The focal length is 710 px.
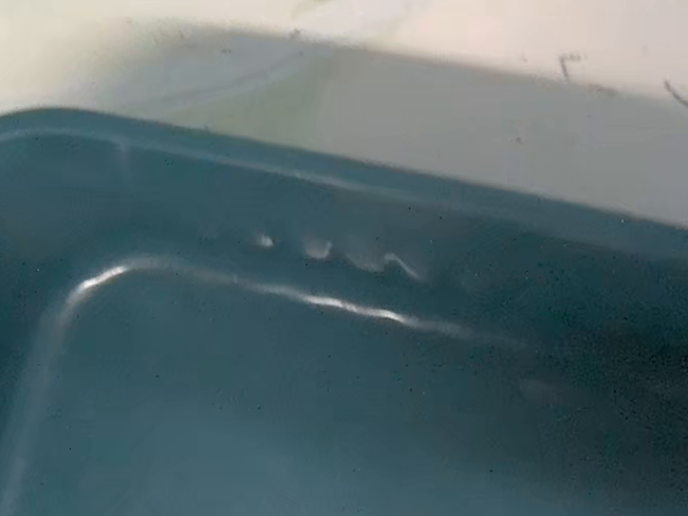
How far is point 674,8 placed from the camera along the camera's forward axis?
0.216m

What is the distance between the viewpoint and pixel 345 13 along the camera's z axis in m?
0.230

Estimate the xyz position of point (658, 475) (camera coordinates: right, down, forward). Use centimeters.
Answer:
(8.1, 5.3, 18.4)

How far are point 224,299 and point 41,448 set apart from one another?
0.070m

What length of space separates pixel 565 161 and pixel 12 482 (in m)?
0.185

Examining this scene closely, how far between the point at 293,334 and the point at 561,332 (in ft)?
0.243

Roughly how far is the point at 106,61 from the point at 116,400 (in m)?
0.105

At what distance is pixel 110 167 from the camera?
0.172 meters

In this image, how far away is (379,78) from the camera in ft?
0.735

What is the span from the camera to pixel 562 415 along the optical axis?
0.191 metres

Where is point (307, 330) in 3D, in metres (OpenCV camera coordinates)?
(-0.011, 0.021, 0.206)

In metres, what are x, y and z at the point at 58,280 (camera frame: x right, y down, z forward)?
(-0.086, 0.007, 0.211)

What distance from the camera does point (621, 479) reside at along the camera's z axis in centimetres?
18.5

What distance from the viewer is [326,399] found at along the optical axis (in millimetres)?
200

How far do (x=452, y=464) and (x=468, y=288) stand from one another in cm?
4.5

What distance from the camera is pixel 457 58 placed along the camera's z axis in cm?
22.2

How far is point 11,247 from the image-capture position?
0.191 metres
